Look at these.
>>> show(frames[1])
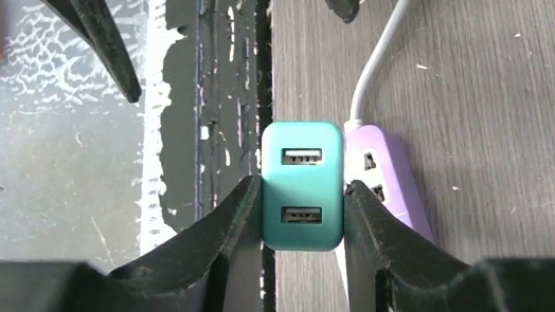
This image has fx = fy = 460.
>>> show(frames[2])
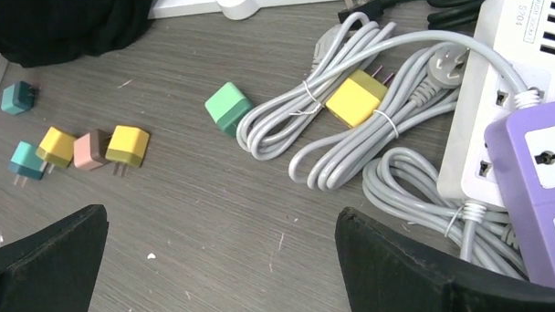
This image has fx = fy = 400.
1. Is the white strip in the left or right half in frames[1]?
Left.
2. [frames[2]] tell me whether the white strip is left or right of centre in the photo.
Right.
